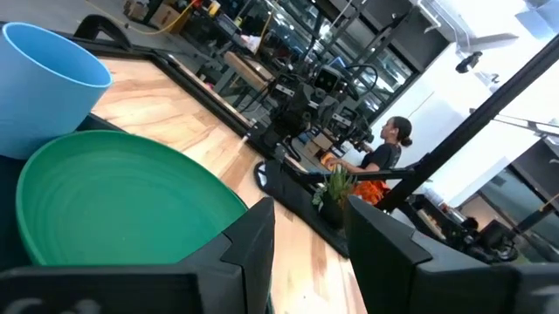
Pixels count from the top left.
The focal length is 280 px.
the surface at [457, 256] depth value (mm) ... 61
the surface at [148, 221] camera depth (mm) ... 303
dist the surface at [457, 256] to the surface at [387, 192] (mm) ... 807
the surface at [541, 23] distance from viewpoint (mm) ... 2902
camera distance difference the surface at [518, 160] vs the surface at [34, 171] (mm) ... 3477
